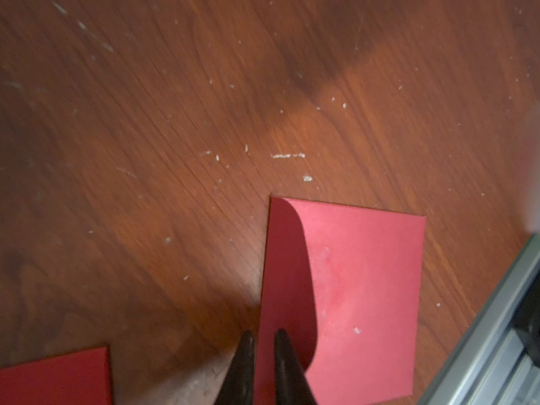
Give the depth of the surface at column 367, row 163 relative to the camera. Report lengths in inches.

5.3 in

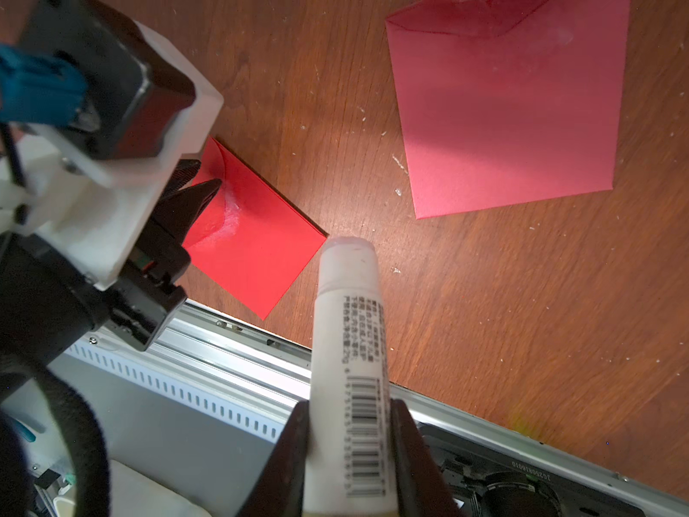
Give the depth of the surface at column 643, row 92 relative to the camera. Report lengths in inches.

5.3 in

